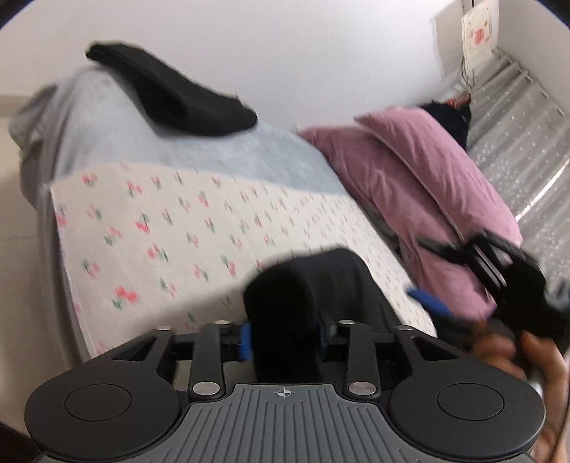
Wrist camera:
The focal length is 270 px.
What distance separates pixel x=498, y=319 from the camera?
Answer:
15.5cm
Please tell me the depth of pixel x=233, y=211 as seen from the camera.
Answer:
32.3cm
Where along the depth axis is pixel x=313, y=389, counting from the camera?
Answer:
6.1cm
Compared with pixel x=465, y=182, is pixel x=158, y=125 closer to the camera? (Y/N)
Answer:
Y
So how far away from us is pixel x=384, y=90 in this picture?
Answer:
158.0cm
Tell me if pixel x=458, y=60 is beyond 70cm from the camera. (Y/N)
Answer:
Y
